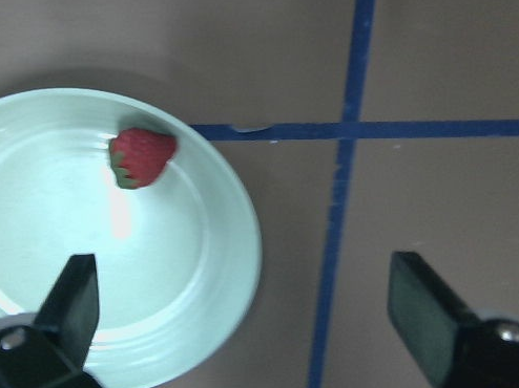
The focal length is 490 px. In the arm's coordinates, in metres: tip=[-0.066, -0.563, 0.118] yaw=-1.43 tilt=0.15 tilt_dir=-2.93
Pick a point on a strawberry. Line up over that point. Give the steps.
Strawberry: at (141, 152)
Spot straight below the gripper: (229, 140)
Gap right in the picture: about -0.045 m
Gap up in the picture: about 0.006 m, ignoring height (the point only appears below the landing spot because of the viewpoint)
Picture right, in the arm's axes = (cos(yaw), sin(yaw)) = (cos(-1.43), sin(-1.43)) = (0.140, -0.990)
Picture up, in the arm's axes = (-sin(yaw), cos(yaw)) = (0.990, 0.140)
Move = gap right * picture right + gap up * picture up = -0.045 * (0.140, -0.990) + 0.006 * (0.990, 0.140) = (0.000, 0.045) m
Goal = tip + move = (-0.066, -0.563) + (0.000, 0.045) = (-0.066, -0.518) m
Length of the move = sqrt(0.000^2 + 0.045^2) = 0.045 m
Lined up to begin with (within 0.02 m)? 0.045 >= 0.02, so no
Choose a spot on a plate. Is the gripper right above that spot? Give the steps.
Plate: at (13, 193)
Spot straight below the gripper: (229, 140)
Gap right in the picture: about -0.122 m
Gap up in the picture: about -0.027 m
Picture right, in the arm's axes = (cos(yaw), sin(yaw)) = (cos(-1.43), sin(-1.43)) = (0.140, -0.990)
Picture up, in the arm's axes = (-sin(yaw), cos(yaw)) = (0.990, 0.140)
Move = gap right * picture right + gap up * picture up = -0.122 * (0.140, -0.990) + (-0.027) * (0.990, 0.140) = (-0.044, 0.117) m
Goal = tip + move = (-0.066, -0.563) + (-0.044, 0.117) = (-0.110, -0.446) m
Length of the move = sqrt((-0.044)^2 + 0.117^2) = 0.125 m
Lined up (within 0.02 m)? 0.125 >= 0.02, so no
